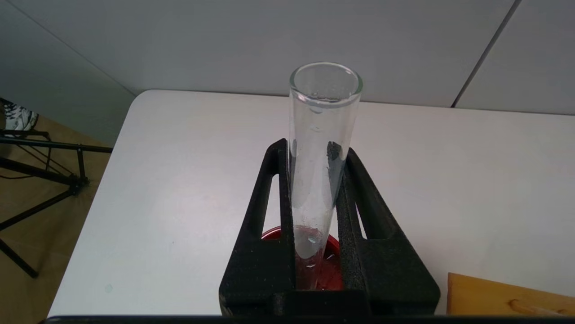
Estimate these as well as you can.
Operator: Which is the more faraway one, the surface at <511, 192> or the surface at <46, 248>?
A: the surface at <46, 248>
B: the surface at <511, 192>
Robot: A
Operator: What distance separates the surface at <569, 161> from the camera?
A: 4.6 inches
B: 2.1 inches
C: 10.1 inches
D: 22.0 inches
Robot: C
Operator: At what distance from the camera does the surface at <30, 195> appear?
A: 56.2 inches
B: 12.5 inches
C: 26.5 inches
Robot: A
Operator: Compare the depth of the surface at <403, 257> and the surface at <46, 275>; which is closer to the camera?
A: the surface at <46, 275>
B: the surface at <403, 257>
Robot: B
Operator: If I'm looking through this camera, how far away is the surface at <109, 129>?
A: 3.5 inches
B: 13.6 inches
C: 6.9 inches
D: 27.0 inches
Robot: D
